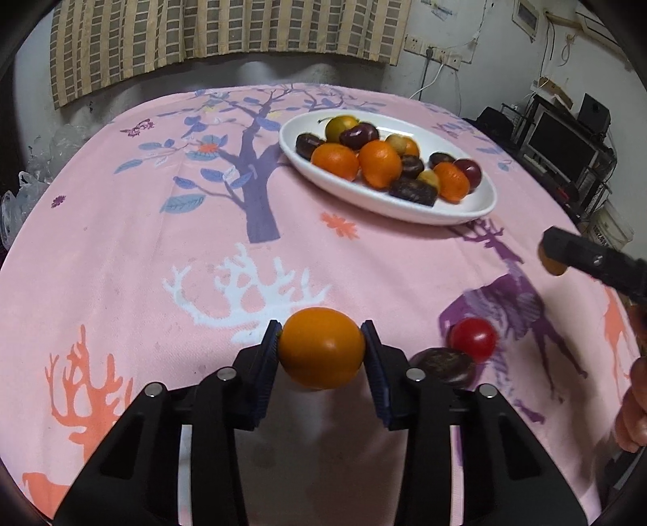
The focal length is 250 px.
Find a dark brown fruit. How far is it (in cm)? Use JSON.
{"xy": [442, 364], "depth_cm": 10.5}
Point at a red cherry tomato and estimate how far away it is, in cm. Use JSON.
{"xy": [472, 339], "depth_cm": 11.8}
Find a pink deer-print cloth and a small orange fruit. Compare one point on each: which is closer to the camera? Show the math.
Pink deer-print cloth: pixel (141, 263), depth ≈ 14.6 cm
Small orange fruit: pixel (321, 353), depth ≈ 9.4 cm
Comparison: 9.4 < 14.6
Closer: small orange fruit
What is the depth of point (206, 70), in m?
0.642
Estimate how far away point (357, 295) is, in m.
0.154
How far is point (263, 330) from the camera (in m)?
0.134
